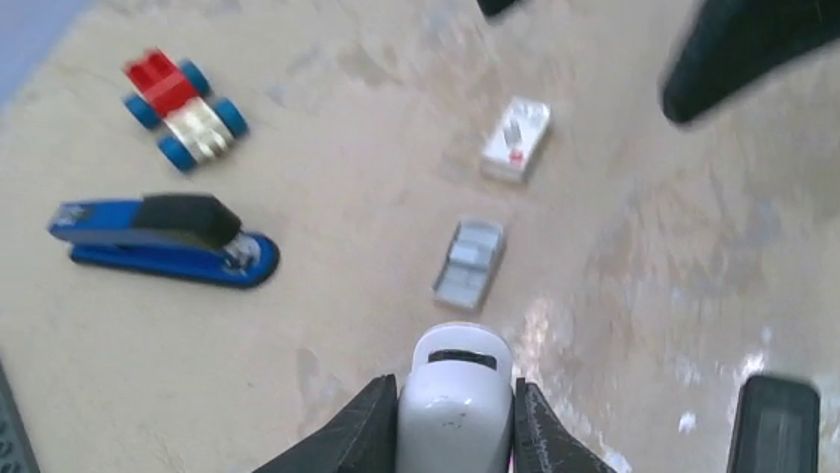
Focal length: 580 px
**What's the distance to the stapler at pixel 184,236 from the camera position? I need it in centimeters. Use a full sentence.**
Seen from the camera, the stapler at pixel 184,236 lies at a depth of 34.1 centimeters.

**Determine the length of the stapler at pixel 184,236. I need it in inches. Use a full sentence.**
Lengthwise, the stapler at pixel 184,236 comes in at around 5.9 inches.

